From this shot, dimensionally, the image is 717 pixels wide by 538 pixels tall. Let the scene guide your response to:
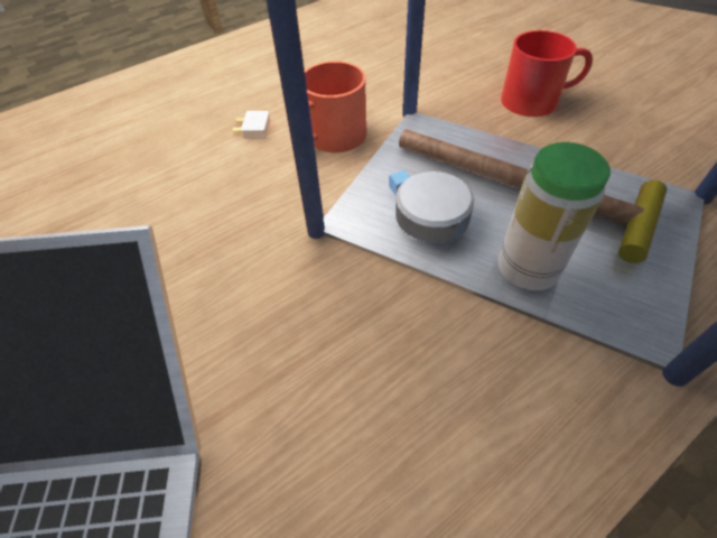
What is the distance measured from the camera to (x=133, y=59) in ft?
7.159

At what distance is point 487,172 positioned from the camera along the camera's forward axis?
0.553 metres

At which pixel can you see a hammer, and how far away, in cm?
(513,176), 54.1 cm

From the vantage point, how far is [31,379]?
34.7cm

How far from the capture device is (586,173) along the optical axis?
0.366 m

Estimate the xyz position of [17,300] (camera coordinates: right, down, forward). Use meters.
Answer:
(-0.241, 0.023, 0.328)

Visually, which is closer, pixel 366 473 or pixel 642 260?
pixel 366 473

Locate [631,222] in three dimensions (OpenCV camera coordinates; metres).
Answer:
(0.291, -0.050, 0.493)

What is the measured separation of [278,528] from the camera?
1.156 ft

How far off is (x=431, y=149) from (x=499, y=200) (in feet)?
0.343

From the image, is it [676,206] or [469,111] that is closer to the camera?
[676,206]

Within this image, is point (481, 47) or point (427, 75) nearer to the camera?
point (427, 75)

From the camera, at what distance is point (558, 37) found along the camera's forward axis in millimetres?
631

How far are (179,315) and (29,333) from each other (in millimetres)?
147

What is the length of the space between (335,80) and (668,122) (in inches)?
18.09

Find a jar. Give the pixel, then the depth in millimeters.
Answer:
(552, 213), 379 millimeters

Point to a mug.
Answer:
(337, 112)

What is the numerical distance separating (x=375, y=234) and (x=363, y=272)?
0.166 feet

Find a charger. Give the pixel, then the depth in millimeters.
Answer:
(253, 124), 634 millimeters

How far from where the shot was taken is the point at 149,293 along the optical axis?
332 mm

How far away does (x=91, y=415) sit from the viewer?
0.359 m
